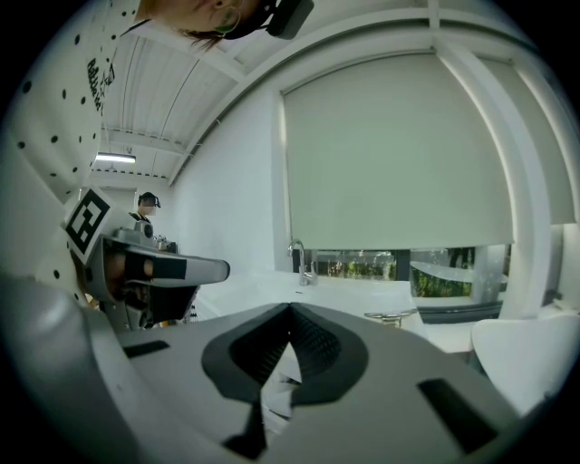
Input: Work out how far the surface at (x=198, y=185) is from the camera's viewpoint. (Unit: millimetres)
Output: 1683
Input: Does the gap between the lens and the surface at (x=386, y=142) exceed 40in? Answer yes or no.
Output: No.
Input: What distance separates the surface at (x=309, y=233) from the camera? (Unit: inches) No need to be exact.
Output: 36
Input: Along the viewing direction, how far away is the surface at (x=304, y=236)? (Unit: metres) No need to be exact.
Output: 0.94
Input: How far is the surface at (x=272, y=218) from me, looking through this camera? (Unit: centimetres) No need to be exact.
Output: 90
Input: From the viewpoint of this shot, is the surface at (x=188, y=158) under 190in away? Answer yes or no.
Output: Yes.
